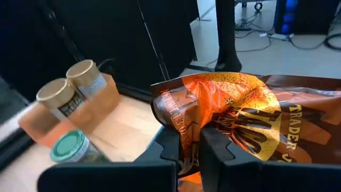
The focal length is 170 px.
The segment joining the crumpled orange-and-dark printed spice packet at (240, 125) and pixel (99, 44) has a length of 1.164 m.
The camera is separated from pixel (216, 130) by 0.089 m.
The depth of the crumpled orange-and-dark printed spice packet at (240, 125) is 0.097 m.
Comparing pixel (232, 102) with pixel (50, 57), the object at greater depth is pixel (50, 57).
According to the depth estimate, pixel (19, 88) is 1.076 m from the camera.
